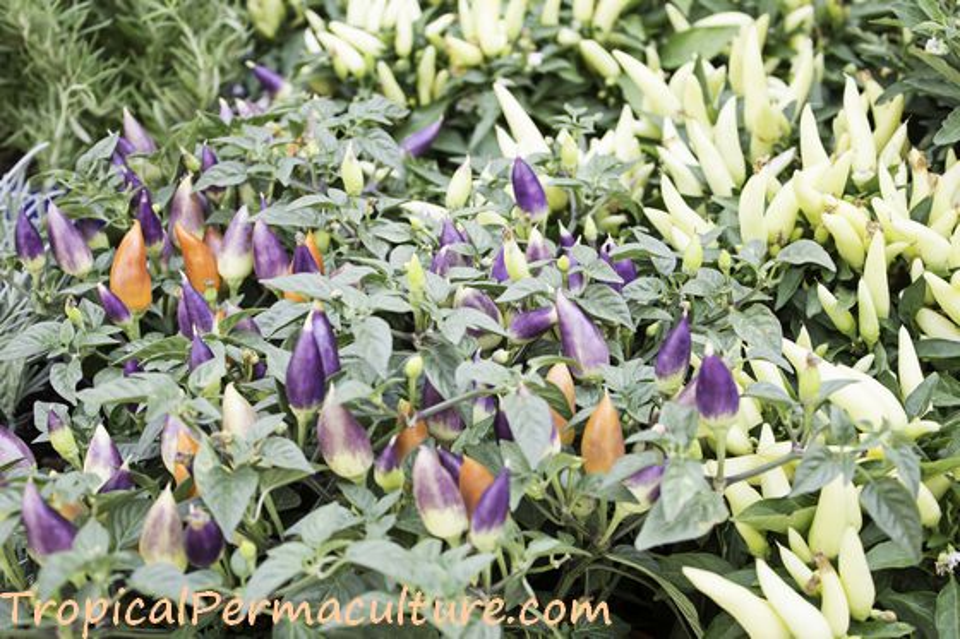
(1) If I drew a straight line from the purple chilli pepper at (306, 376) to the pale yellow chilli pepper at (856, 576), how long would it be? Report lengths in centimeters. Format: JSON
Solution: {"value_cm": 18.7}
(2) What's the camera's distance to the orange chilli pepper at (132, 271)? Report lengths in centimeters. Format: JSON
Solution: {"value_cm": 64.5}
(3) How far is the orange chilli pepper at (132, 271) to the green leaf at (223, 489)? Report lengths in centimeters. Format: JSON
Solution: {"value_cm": 15.0}
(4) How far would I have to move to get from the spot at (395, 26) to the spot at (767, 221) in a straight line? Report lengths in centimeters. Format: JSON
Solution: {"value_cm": 25.4}
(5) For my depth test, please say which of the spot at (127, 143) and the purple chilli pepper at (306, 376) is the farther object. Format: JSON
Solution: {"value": "spot at (127, 143)"}
